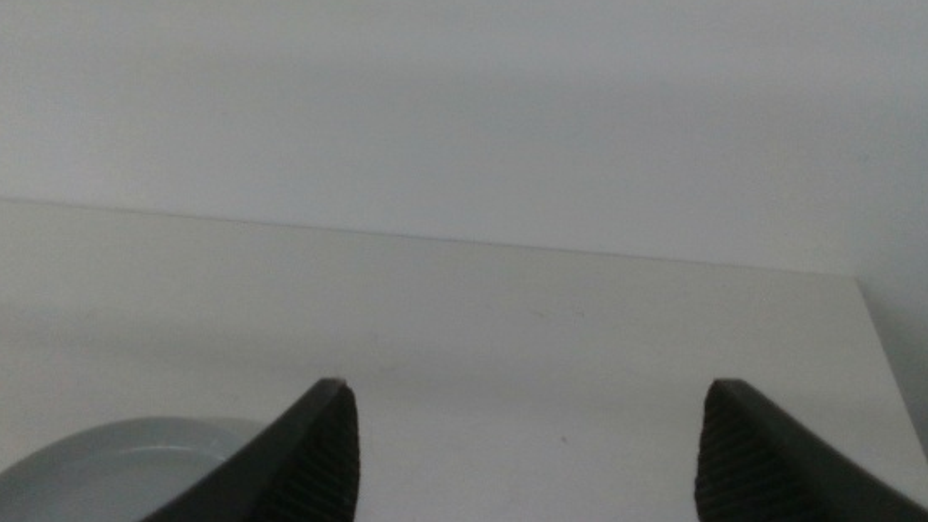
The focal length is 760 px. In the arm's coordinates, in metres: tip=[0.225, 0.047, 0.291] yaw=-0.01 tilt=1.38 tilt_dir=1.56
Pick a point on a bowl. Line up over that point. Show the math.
Bowl: pixel (114, 470)
Going straight down, the gripper lands: below the image
Offset right in the image ≈ -0.237 m
Offset up in the image ≈ 0.235 m
Image right, in the arm's axes = (cos(yaw), sin(yaw)) = (cos(-0.01), sin(-0.01)) = (1.000, -0.010)
Image up, in the arm's axes = (-sin(yaw), cos(yaw)) = (0.010, 1.000)
Move = offset right × image right + offset up × image up = -0.237 × (1.000, -0.010) + 0.235 × (0.010, 1.000) = (-0.235, 0.237) m
New position = tip + move = (0.225, 0.047) + (-0.235, 0.237) = (-0.010, 0.284) m
Length of the move = √((-0.235)² + 0.237²) = 0.334 m
Lined up already (within 0.02 m)? 0.334 ≥ 0.02, so no
